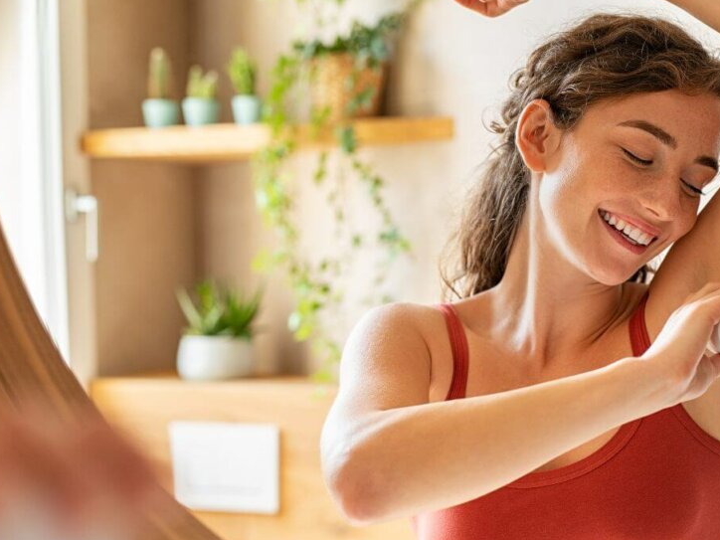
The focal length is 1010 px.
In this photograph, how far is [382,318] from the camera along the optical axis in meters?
0.90

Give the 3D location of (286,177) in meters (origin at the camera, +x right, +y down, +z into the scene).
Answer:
(-0.15, -0.19, 2.06)

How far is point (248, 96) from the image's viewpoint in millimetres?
2001

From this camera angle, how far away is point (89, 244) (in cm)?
207

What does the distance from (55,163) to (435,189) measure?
2.51 feet

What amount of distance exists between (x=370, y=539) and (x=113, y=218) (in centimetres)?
88

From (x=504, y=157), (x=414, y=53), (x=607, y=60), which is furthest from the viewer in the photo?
(x=414, y=53)

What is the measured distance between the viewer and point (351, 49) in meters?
1.91

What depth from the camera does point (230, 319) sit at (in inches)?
80.3

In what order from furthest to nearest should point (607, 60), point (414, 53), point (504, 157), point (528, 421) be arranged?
1. point (414, 53)
2. point (504, 157)
3. point (607, 60)
4. point (528, 421)

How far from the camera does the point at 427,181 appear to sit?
1.91 metres

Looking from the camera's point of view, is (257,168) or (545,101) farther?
(257,168)

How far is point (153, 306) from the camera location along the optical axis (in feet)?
7.38

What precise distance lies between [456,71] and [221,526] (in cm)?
97

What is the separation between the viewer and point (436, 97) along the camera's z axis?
6.15ft

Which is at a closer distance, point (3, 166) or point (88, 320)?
point (3, 166)

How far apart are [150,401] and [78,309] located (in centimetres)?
25

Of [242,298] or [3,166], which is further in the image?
[242,298]

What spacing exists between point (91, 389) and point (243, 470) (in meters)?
0.35

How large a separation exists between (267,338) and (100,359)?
34 cm

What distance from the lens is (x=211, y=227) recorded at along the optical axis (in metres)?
2.27

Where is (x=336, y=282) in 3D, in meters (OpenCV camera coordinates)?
(-0.05, 0.03, 2.04)

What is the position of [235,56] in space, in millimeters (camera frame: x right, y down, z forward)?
(-255, -438, 2075)
